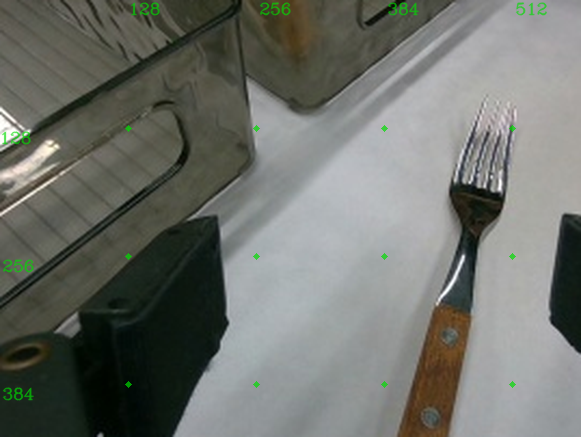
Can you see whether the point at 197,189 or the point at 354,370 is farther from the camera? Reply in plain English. The point at 197,189, it's more distant.
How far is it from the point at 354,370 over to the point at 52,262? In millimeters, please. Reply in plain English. They're about 102 mm apart.
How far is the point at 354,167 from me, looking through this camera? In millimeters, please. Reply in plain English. Depth: 207 mm.
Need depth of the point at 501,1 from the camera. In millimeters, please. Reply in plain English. Approximately 274 mm.
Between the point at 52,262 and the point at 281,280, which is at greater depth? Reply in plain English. It's the point at 281,280.
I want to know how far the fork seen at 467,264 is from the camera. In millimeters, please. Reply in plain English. It's roughly 174 mm from the lens.
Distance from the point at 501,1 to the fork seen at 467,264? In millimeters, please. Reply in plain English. 194 mm
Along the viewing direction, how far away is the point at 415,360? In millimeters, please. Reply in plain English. The depth is 160 mm.
